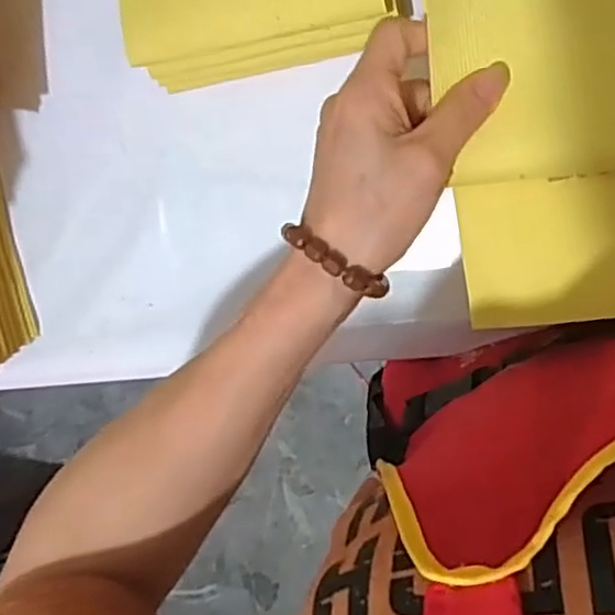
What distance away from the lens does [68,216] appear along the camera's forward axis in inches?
20.58

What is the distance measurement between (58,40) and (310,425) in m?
1.113

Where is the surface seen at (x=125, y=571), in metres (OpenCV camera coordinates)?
(-0.069, 0.102, 0.311)

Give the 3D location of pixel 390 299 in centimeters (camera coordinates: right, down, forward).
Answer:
(5.5, -0.6, 46.4)

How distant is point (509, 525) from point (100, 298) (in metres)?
0.391

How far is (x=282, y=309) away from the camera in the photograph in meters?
0.300

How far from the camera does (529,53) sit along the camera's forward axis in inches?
11.51

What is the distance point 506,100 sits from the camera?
298mm

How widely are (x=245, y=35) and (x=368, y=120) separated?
0.529 feet

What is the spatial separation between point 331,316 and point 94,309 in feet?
0.933

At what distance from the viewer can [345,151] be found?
28.4 centimetres

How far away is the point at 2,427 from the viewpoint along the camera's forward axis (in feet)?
5.284

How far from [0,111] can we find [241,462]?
0.332 m

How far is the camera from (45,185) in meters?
0.519

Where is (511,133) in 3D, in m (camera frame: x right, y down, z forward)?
(0.090, -0.077, 0.300)

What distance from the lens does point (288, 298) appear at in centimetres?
29.8

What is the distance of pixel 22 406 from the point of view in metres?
1.633

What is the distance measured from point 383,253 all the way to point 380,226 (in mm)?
11
